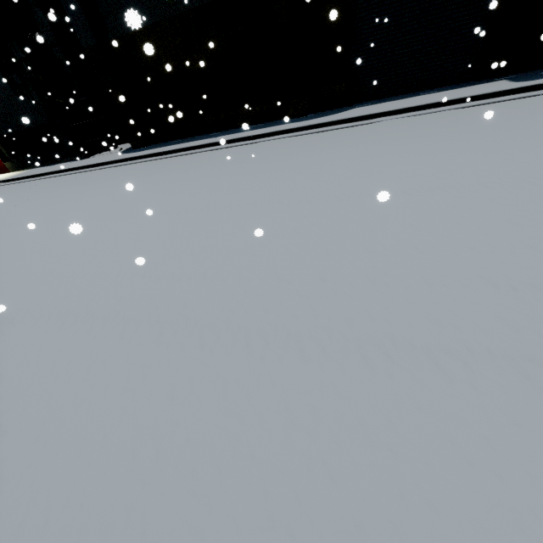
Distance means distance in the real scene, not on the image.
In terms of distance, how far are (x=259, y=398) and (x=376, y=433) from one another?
1.05 meters

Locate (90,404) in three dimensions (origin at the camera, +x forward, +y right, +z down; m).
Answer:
(2.96, -1.97, 1.45)

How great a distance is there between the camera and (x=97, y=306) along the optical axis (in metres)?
4.41

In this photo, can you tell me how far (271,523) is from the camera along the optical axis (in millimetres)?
1876

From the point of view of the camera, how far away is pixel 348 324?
3.07 m

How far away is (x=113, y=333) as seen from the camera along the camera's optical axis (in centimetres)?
382

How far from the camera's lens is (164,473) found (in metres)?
2.26

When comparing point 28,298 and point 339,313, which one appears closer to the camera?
point 339,313

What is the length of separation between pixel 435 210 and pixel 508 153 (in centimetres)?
293

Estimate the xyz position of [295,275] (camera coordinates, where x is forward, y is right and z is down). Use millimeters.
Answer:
(3959, 353, 56)

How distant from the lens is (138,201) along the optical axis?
8.66 meters

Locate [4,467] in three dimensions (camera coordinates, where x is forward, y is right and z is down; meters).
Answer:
(2.60, -2.55, 1.88)

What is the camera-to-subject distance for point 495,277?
3154 mm

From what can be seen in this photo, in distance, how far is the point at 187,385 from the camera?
288cm

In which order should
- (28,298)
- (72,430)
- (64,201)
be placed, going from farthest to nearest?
(64,201) > (28,298) > (72,430)

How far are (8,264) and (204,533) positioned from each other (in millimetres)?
8092

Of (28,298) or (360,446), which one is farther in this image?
(28,298)

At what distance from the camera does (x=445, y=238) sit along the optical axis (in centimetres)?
391

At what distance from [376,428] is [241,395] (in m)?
1.23

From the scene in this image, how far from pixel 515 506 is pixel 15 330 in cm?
629

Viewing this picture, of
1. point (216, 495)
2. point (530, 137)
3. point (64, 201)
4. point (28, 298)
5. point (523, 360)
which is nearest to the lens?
point (216, 495)

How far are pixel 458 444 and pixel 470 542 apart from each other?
548 mm

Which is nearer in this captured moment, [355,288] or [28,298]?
[355,288]
